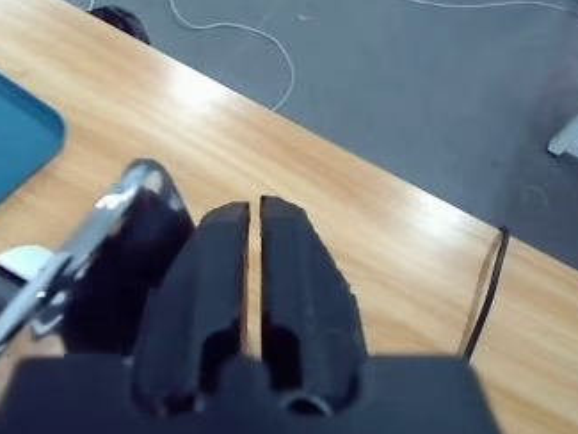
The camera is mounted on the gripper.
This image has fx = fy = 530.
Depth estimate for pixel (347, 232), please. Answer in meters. The range from the camera to pixel (347, 232) is 0.51 meters.
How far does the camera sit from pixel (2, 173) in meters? Pixel (2, 173) appears at a camera distance of 0.45 meters.
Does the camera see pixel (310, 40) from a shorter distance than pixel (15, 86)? No
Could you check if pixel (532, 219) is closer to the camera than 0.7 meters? No
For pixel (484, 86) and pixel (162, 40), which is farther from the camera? Between pixel (484, 86) and pixel (162, 40), the more distant from the lens is pixel (484, 86).
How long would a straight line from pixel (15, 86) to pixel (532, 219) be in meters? Taking depth into account, pixel (15, 86) and pixel (532, 219) are 1.48 meters apart.
